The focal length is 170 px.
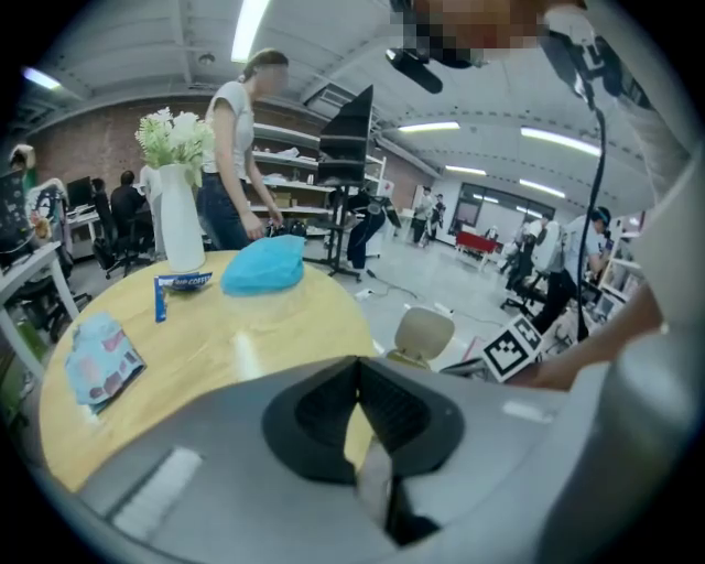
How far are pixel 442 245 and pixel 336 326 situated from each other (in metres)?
6.229

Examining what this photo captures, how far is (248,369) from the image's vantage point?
0.160m

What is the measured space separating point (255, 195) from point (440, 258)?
4.161 meters

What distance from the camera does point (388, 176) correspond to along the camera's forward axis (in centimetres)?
435.7

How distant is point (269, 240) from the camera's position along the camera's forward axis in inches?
12.31

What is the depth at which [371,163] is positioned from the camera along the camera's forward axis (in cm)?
343.6

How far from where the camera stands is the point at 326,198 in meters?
3.475

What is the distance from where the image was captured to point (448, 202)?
5.488 metres

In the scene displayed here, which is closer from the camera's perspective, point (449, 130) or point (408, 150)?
point (449, 130)

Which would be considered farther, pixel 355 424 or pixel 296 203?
pixel 296 203

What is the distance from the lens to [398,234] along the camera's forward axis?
5125mm

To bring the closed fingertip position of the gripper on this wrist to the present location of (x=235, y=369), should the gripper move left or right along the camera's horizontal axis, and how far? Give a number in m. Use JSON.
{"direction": "left", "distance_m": 0.148}

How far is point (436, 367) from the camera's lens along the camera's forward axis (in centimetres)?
100.2

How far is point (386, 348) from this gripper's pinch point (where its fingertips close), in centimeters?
113.5

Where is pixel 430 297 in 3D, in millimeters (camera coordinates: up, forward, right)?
(-289, 1898, 913)

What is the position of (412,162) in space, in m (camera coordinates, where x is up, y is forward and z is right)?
(3.540, 4.522, 1.829)

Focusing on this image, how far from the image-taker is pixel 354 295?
166.9 cm

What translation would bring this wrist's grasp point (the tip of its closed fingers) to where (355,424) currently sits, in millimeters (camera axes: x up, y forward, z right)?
(-96, 21, -7)

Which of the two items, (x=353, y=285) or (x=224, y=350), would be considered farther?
(x=353, y=285)

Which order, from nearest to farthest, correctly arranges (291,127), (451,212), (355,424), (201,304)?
1. (355,424)
2. (201,304)
3. (291,127)
4. (451,212)

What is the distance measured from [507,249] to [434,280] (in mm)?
4154

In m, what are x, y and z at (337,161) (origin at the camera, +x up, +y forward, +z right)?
(1.043, 1.358, -0.157)

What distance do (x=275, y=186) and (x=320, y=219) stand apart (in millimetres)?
1454

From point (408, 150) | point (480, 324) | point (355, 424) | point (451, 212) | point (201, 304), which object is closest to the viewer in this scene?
point (355, 424)

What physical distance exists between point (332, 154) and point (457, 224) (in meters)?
5.862

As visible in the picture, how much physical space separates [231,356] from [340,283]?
5.488 feet

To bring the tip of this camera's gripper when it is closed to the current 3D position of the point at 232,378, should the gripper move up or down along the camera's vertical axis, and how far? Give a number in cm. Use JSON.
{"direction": "down", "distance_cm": 6.4}
